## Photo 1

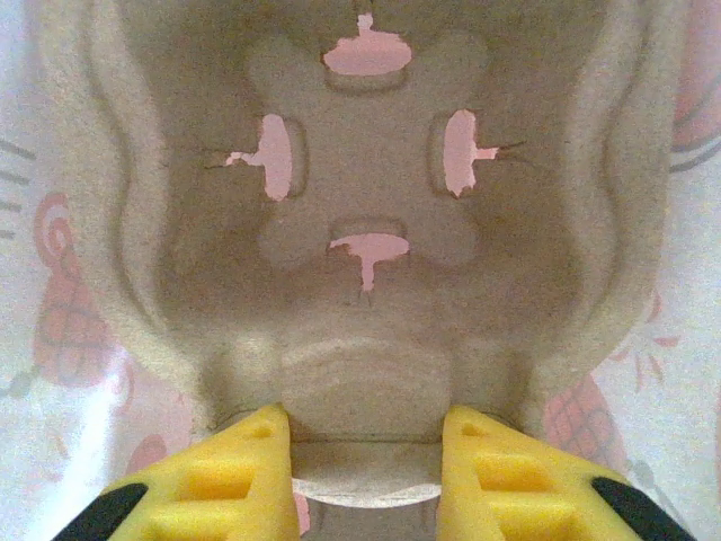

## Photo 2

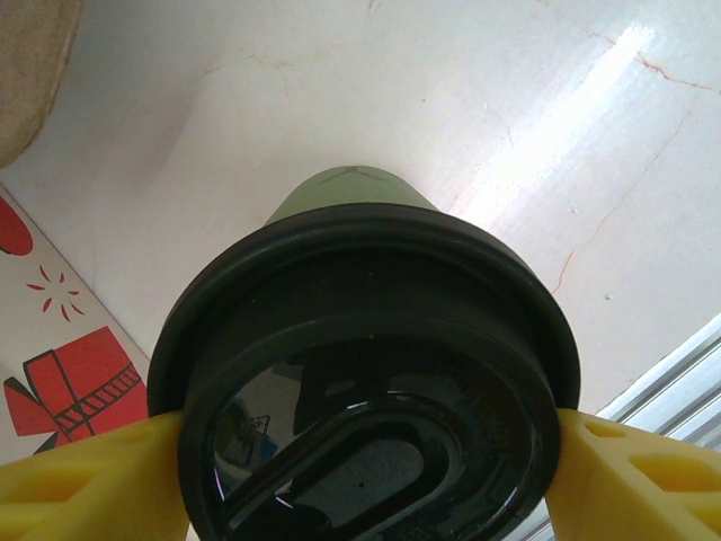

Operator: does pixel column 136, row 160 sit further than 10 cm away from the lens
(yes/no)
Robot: Yes.
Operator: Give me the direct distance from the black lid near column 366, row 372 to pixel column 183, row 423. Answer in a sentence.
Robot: The black lid near column 366, row 372 and pixel column 183, row 423 are 3.3 cm apart.
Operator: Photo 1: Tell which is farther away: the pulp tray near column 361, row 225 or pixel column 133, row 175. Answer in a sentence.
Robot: Of the pulp tray near column 361, row 225 and pixel column 133, row 175, the one sitting further away is the pulp tray near column 361, row 225.
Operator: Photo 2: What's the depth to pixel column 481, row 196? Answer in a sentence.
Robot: Pixel column 481, row 196 has a depth from the camera of 18.6 cm.
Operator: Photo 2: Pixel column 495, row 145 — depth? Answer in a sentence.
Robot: The distance between the camera and pixel column 495, row 145 comes out to 17.7 cm.
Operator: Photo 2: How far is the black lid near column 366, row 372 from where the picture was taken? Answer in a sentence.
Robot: The range from the camera to the black lid near column 366, row 372 is 7.4 cm.
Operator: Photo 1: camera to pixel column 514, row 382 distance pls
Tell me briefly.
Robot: Pixel column 514, row 382 sits 8.6 cm from the camera.
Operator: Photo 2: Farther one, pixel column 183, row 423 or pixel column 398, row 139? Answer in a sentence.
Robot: In terms of distance to the camera, between pixel column 183, row 423 and pixel column 398, row 139 the larger belongs to pixel column 398, row 139.
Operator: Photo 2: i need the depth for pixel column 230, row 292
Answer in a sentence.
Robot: Seen from the camera, pixel column 230, row 292 lies at a depth of 8.2 cm.
